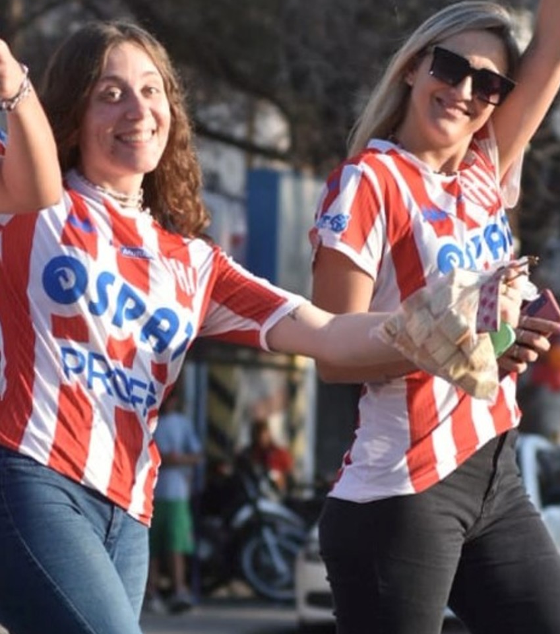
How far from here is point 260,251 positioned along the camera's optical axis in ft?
83.8

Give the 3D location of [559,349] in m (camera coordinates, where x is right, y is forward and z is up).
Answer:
(4.28, 39.82, -0.50)

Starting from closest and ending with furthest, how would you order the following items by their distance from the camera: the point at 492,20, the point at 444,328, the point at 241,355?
the point at 444,328 → the point at 492,20 → the point at 241,355

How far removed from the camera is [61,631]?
4.69 meters

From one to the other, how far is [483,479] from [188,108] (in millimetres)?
1001

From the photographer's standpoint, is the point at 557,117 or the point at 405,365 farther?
the point at 557,117

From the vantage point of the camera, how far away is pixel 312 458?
35.5 meters

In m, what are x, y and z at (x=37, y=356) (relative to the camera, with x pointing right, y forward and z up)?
(-0.46, 4.84, -0.07)

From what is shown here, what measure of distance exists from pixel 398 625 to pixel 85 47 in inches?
51.0

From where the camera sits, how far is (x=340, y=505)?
5170 mm

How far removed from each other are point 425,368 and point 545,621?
2.50ft

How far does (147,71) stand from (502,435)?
1025mm

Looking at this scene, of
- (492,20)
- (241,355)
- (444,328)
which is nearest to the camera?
(444,328)

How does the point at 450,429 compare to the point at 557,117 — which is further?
the point at 557,117

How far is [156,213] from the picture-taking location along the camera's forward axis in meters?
5.15

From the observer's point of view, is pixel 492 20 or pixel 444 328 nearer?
pixel 444 328

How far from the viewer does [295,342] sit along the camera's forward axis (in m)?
5.00

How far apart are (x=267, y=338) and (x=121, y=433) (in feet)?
1.25

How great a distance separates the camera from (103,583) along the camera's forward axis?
4747 mm

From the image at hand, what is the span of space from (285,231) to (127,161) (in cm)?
2034

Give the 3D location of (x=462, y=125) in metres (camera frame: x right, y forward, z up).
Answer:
(0.38, 5.36, 0.40)

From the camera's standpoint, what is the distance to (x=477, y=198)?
534 centimetres

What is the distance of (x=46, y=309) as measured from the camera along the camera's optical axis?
191 inches
